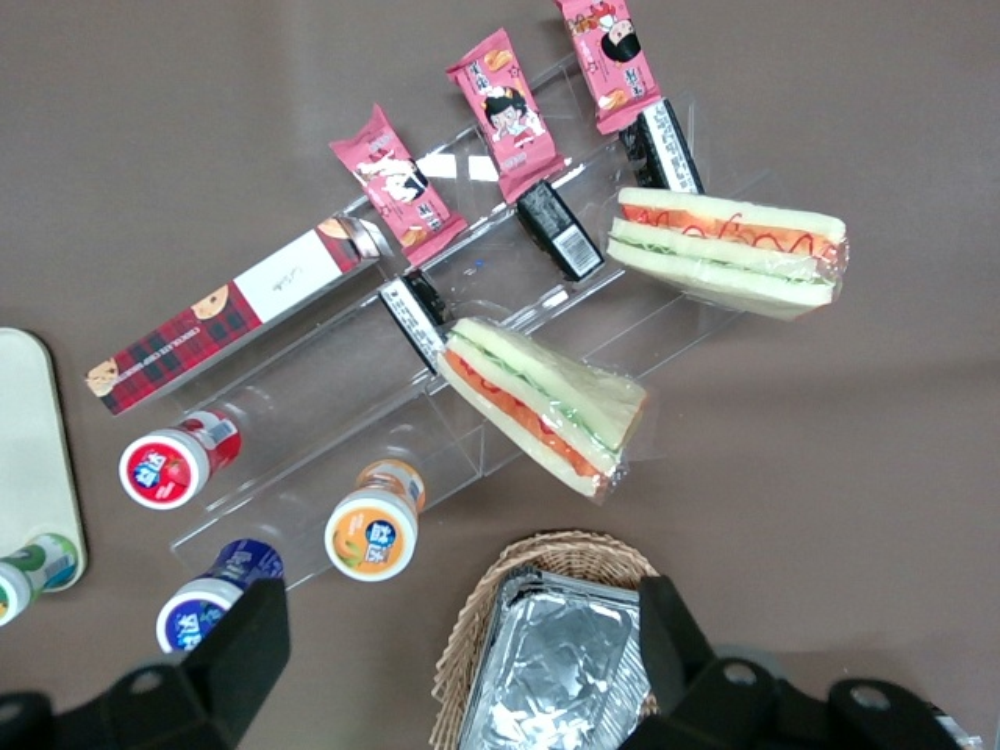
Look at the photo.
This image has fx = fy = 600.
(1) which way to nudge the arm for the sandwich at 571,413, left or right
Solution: right
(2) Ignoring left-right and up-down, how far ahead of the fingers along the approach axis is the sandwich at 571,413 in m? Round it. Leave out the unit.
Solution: 0.20
